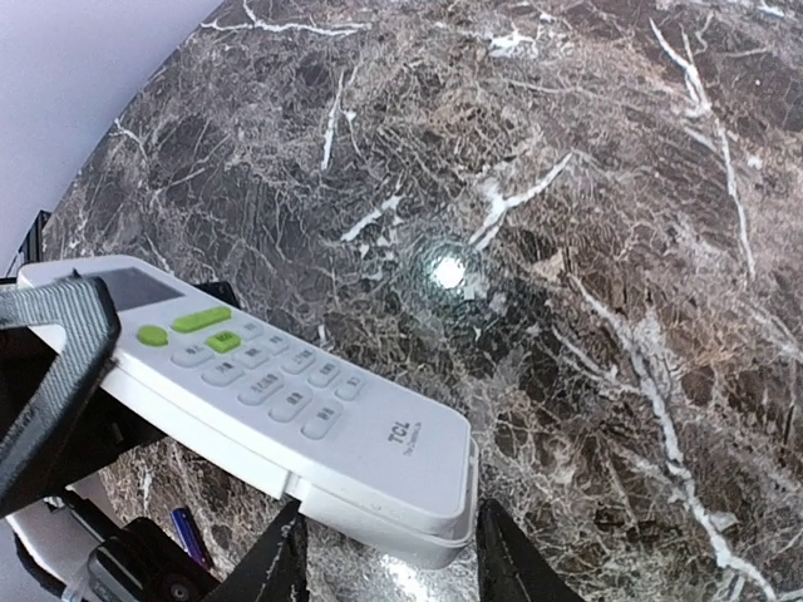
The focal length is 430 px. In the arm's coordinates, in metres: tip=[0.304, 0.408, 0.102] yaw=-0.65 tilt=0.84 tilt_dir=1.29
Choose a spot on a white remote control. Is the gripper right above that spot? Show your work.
White remote control: pixel (378, 460)
Where the gripper would land: (391, 520)
Error right in the picture ≈ 0.001 m
Error up in the picture ≈ 0.016 m
Picture right, in the arm's axes = (cos(yaw), sin(yaw)) = (cos(-0.65), sin(-0.65)) = (0.796, -0.605)
Picture up, in the arm's axes = (-sin(yaw), cos(yaw)) = (0.605, 0.796)
Move = error right · picture right + error up · picture up = 0.001 · (0.796, -0.605) + 0.016 · (0.605, 0.796) = (0.010, 0.012) m
Target = tip + move = (0.304, 0.408) + (0.010, 0.012) = (0.314, 0.420) m
Length of the move = √(0.010² + 0.012²) = 0.016 m
Lined up (within 0.02 m)? 0.016 < 0.02, so yes
